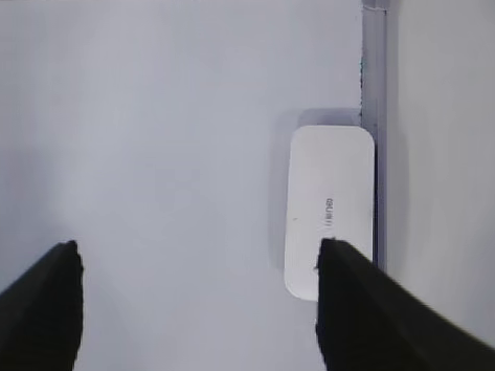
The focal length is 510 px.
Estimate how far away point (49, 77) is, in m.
0.497
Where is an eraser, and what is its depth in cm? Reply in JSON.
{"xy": [328, 208], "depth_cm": 38.9}
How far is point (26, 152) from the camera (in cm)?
48.6
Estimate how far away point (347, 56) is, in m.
0.436
